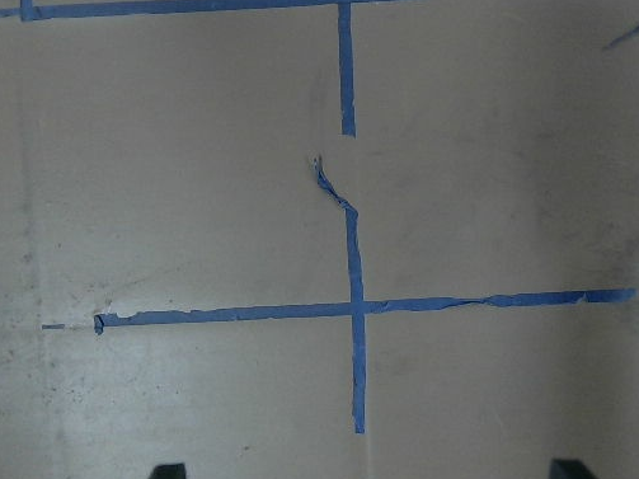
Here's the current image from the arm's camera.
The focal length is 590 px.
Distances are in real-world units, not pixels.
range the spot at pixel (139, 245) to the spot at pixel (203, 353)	3.9 inches
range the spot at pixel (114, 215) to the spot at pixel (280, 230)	5.1 inches
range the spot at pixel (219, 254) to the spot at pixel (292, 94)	5.3 inches
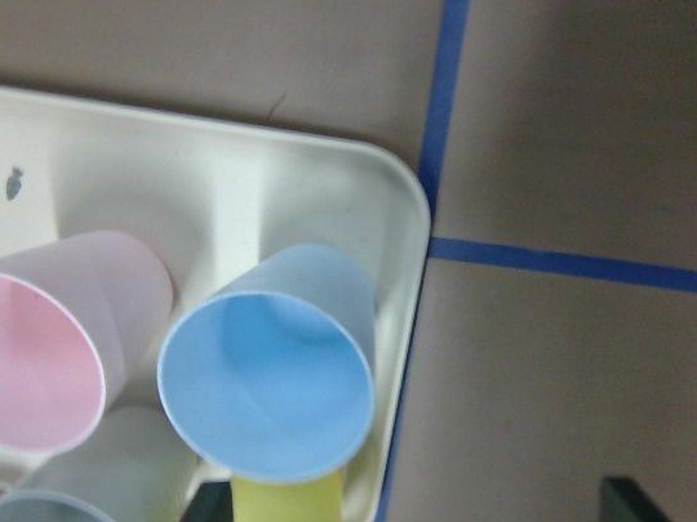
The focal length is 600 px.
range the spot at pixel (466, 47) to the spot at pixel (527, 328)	5.0 inches
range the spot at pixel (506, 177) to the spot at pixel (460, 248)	1.5 inches
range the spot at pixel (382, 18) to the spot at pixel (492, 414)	7.5 inches
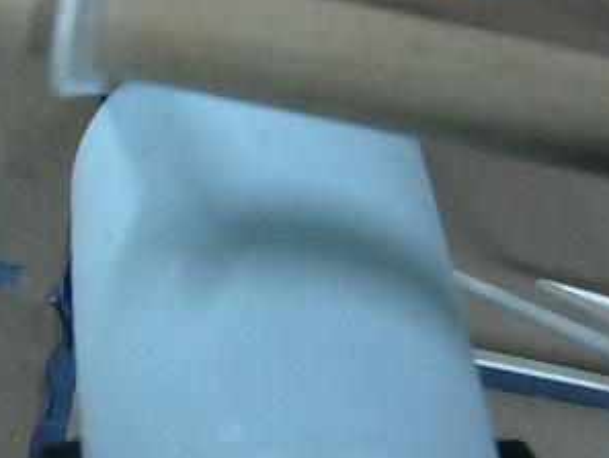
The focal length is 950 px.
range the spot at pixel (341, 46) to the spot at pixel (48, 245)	7.6 inches
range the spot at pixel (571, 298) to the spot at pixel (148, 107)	6.9 inches
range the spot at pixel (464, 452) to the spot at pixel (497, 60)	2.1 inches
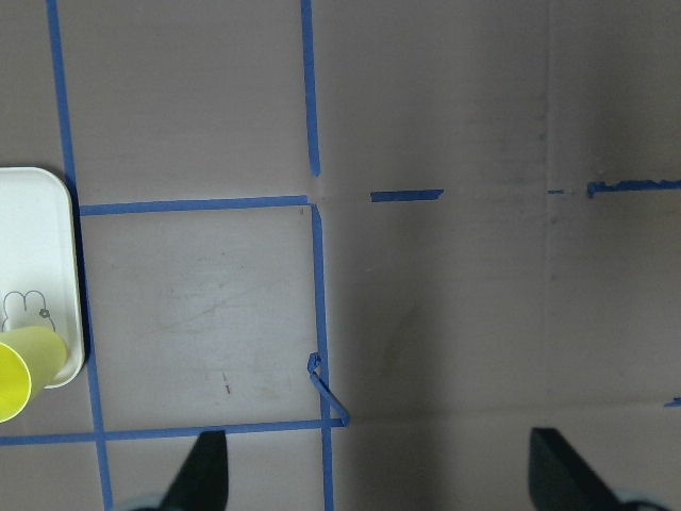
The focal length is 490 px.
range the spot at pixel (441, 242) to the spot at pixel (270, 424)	10.4 inches
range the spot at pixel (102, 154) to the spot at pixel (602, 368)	22.2 inches
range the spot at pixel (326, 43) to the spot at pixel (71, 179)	11.1 inches
